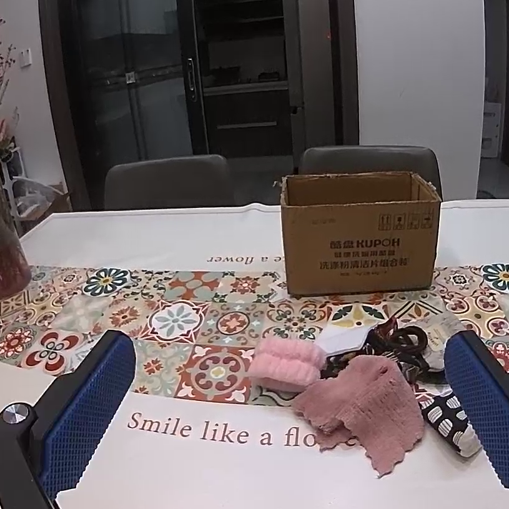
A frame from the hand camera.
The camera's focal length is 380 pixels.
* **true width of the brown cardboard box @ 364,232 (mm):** 227
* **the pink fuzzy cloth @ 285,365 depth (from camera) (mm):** 401
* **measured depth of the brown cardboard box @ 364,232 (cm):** 53.8
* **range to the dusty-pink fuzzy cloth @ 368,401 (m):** 0.347
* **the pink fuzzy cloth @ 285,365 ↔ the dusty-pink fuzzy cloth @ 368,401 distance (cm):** 10.1
